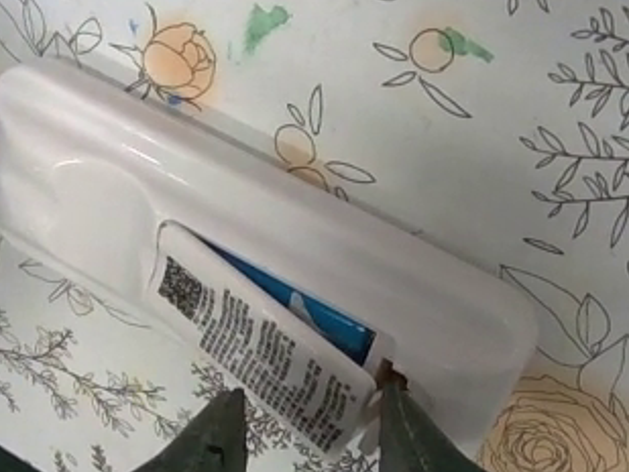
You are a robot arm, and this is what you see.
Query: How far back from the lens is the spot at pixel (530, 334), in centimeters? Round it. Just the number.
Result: 15
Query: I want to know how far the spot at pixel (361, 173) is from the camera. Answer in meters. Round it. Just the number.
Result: 0.17
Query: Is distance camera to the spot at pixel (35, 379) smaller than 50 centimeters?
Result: yes
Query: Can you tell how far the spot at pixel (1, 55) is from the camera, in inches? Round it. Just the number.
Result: 8
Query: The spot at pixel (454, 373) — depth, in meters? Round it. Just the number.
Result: 0.15
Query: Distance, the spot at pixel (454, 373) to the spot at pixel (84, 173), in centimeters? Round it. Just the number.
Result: 9
